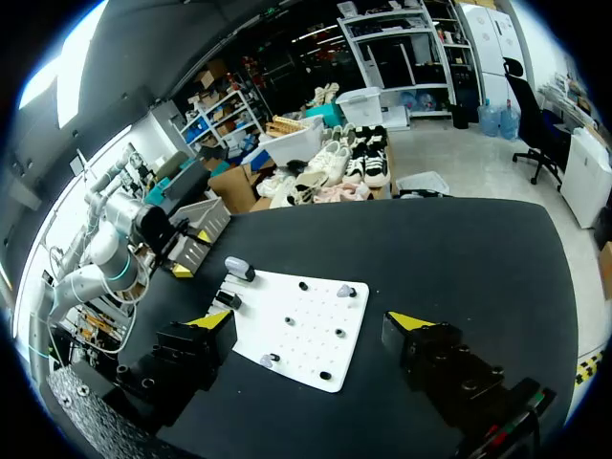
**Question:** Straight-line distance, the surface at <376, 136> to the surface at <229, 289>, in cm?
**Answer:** 106.7 cm.

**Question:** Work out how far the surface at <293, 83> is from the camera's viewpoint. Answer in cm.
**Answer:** 285.0 cm.

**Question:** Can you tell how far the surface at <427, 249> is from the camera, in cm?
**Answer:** 27.7 cm.

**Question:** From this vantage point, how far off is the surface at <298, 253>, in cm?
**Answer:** 38.5 cm.

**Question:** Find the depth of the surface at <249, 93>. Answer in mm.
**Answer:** 2715 mm.

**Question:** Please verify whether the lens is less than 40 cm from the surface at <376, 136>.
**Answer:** No.

